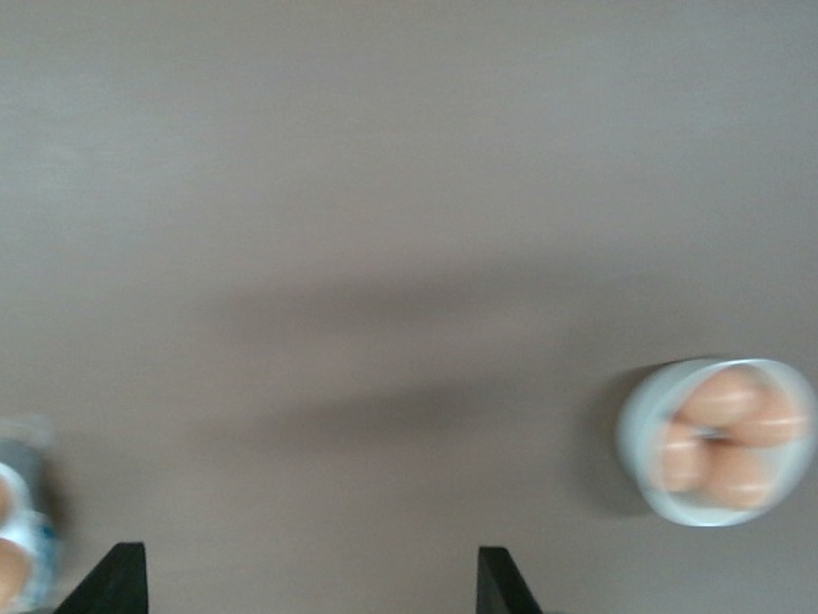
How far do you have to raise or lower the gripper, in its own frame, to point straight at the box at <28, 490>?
down 4.2 cm
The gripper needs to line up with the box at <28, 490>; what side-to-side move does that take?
left 18.2 cm
